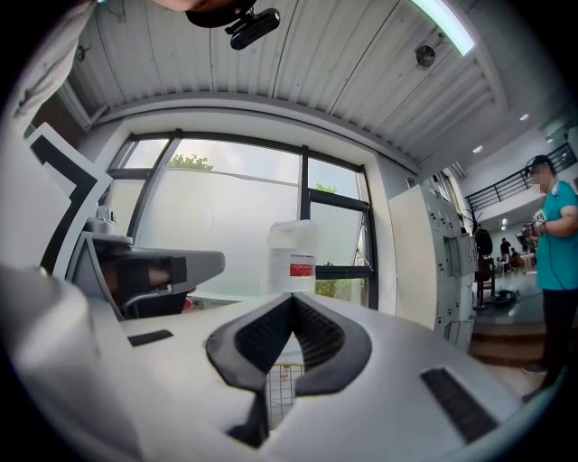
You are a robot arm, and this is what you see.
> With pixel (237, 229) as zero, what's the depth of pixel (335, 132)?
A. 1.4 feet
B. 0.8 feet
B
> Which has the larger distance to the camera, pixel (296, 108) or pixel (315, 153)?
A. pixel (296, 108)
B. pixel (315, 153)
B
> Please report the distance between the lens and pixel (294, 354).
A. 1.5 feet
B. 0.8 feet
A
> What's the straight distance from pixel (335, 132) over to pixel (296, 108)?
A. 17.9 feet
B. 1.8 feet
C. 3.9 feet
D. 8.3 feet
B
> In this picture, how far from the camera is pixel (412, 207)?
A. 2.0 feet
B. 1.2 feet
C. 3.4 feet
C
